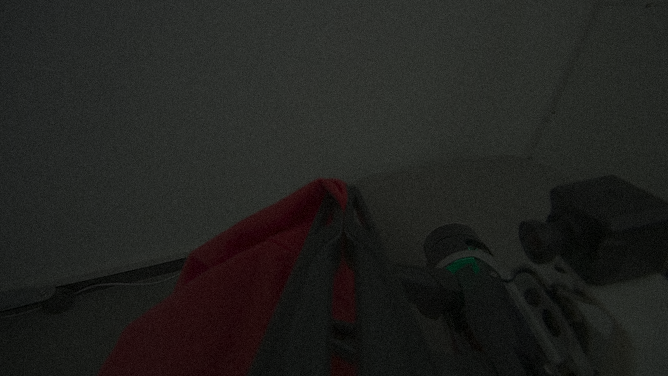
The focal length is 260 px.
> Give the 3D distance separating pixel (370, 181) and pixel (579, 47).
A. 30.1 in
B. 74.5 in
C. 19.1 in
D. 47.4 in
D. 47.4 in
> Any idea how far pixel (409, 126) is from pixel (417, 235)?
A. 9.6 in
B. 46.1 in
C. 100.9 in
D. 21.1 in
D. 21.1 in
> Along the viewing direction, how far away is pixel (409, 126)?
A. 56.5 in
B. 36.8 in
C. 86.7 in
B. 36.8 in
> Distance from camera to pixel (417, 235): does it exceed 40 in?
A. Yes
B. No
B. No
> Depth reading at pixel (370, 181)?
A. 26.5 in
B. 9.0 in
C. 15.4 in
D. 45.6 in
A. 26.5 in
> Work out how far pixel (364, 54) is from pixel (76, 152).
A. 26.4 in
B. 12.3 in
A. 26.4 in
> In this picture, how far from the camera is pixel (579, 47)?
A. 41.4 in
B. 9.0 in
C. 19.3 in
A. 41.4 in
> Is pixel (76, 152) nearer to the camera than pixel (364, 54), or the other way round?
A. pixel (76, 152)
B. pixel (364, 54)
A. pixel (76, 152)
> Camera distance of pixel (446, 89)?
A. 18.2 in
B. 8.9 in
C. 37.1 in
C. 37.1 in
